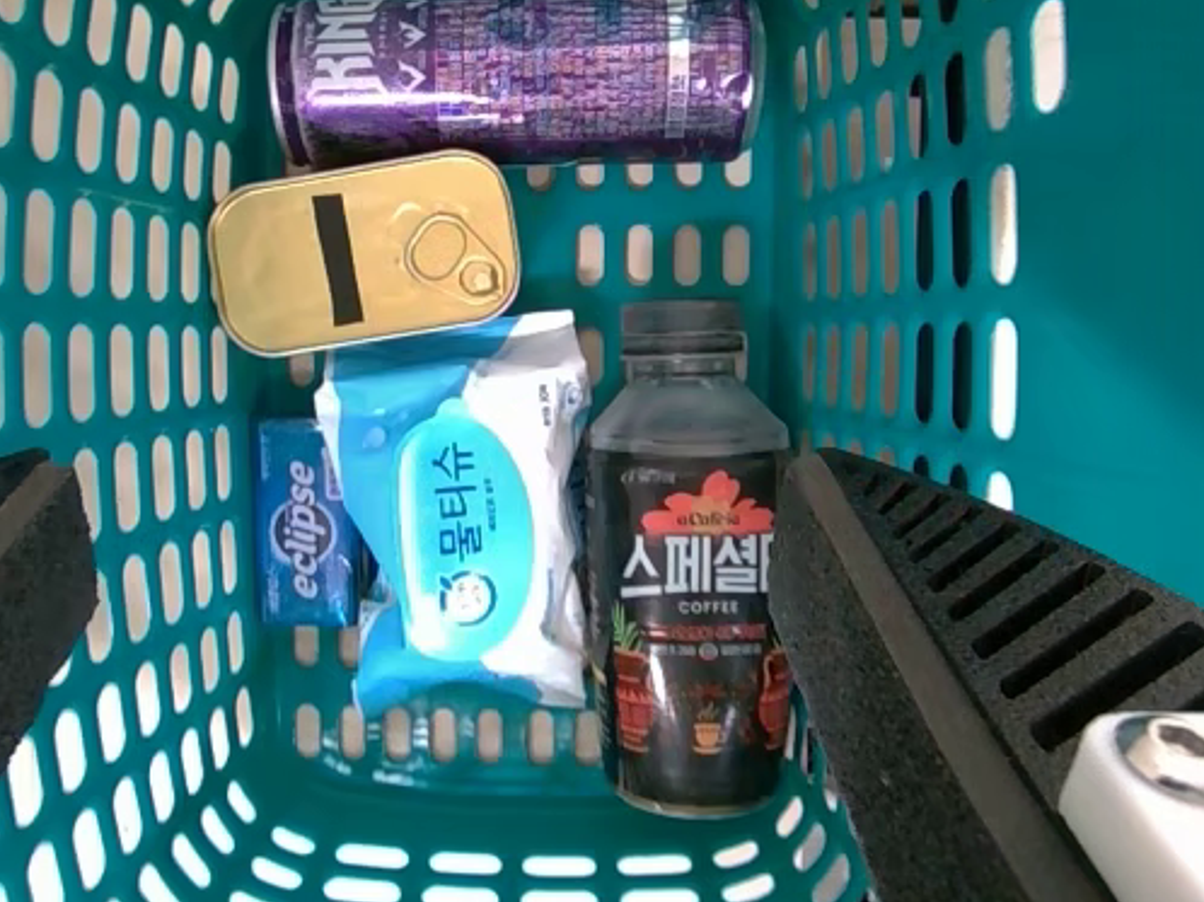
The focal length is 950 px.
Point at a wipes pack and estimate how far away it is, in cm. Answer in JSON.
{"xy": [453, 431], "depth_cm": 31.0}
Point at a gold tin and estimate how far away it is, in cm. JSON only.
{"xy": [388, 250], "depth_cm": 30.9}
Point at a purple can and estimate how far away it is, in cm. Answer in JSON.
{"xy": [646, 71], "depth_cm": 29.1}
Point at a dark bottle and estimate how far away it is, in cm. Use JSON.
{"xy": [687, 668], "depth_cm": 29.1}
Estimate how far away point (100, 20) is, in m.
0.26
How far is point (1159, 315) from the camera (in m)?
0.16
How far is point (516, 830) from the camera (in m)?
0.35
